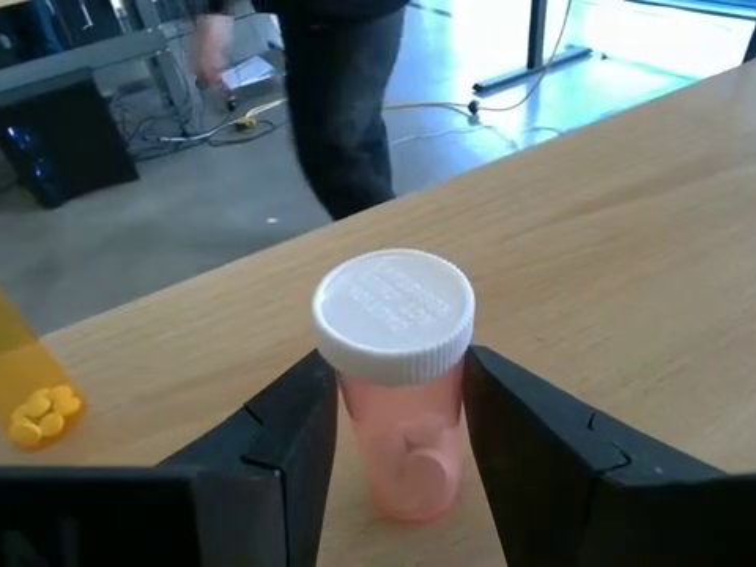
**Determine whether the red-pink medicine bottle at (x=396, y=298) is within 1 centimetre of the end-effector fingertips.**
No

